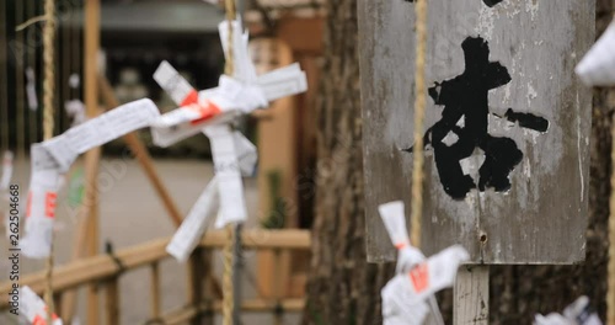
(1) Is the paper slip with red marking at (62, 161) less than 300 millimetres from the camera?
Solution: no
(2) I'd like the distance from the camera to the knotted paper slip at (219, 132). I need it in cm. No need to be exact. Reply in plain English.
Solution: From the viewpoint of this photo, the knotted paper slip at (219, 132) is 78 centimetres away.
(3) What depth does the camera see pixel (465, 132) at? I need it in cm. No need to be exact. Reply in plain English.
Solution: Relative to the camera, pixel (465, 132) sits at a depth of 85 centimetres.
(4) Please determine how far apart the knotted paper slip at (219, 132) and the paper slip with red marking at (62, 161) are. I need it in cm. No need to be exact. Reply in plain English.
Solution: The direct distance between the knotted paper slip at (219, 132) and the paper slip with red marking at (62, 161) works out to 11 centimetres.
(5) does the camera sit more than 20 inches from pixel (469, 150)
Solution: yes
